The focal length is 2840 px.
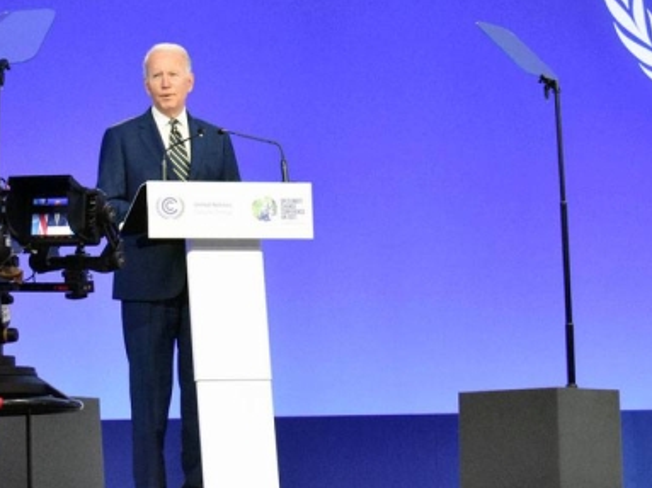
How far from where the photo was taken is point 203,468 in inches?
305

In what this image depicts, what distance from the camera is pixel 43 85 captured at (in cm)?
1249

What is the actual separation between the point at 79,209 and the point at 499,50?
22.0 feet

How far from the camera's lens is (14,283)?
7.15 m

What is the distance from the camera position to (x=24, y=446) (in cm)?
1014

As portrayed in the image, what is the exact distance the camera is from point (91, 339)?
40.6 feet

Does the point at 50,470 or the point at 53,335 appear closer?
the point at 50,470

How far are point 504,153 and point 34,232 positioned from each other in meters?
6.54

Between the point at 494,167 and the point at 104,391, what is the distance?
8.13 ft

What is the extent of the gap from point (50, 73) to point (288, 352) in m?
1.68

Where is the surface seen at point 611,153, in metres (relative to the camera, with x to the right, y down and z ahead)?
(1.44, -0.45, 14.28)

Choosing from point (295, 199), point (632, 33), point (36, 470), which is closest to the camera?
point (295, 199)

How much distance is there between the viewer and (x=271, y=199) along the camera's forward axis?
7917mm

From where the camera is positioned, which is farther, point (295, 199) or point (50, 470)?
point (50, 470)

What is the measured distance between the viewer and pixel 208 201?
783cm

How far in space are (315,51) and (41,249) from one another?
5.75 meters

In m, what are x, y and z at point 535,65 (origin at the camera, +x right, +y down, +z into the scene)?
(0.89, -0.76, 12.13)

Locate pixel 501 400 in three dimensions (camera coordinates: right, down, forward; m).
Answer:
(0.65, 0.58, 10.58)

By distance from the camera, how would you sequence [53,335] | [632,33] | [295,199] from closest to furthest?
[295,199], [53,335], [632,33]

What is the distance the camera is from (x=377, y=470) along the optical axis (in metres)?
12.7

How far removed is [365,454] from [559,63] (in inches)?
99.1

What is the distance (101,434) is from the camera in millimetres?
11273

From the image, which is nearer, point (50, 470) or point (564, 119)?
point (50, 470)
